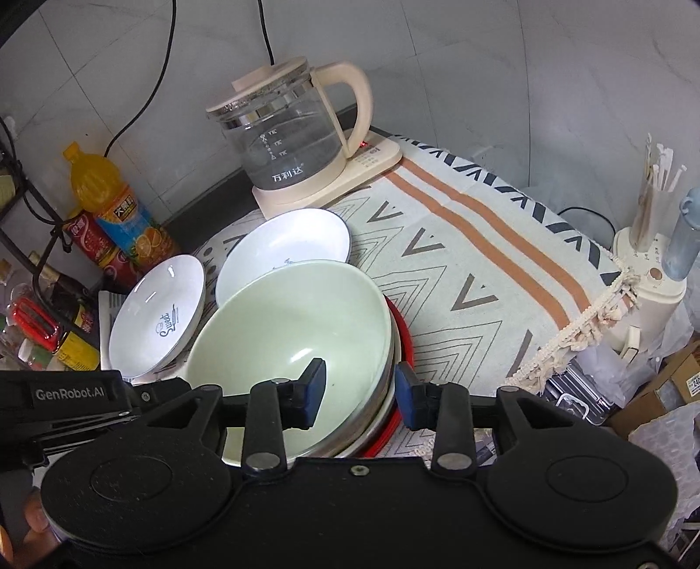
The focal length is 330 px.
The spot at x=178, y=51 has a depth from the camera of 0.345 meters.
The spot at x=223, y=107 lies at roughly 0.318 meters from the camera.
Along the camera's viewing axis, the spot at x=82, y=251 is 0.399 meters out.
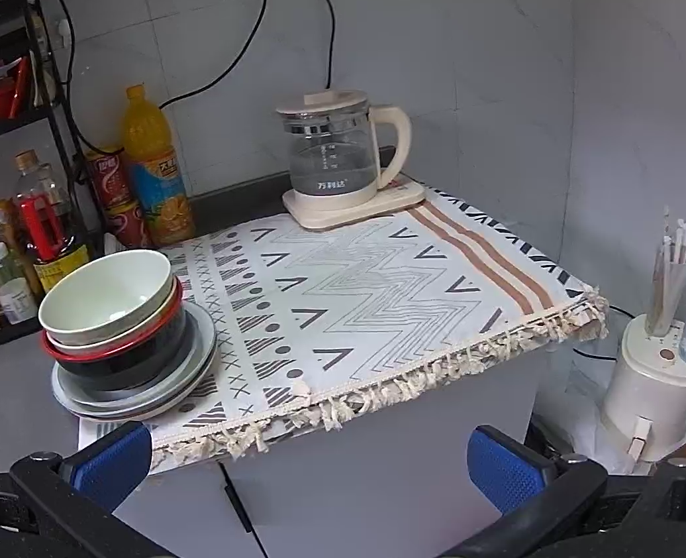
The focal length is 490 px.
The spot at x=9, y=142 has a depth from the camera of 0.662 meters.
The spot at x=180, y=374 lies at roughly 0.466 meters from the camera.
Along the camera's viewing axis, the spot at x=504, y=368 is 0.637 meters out.
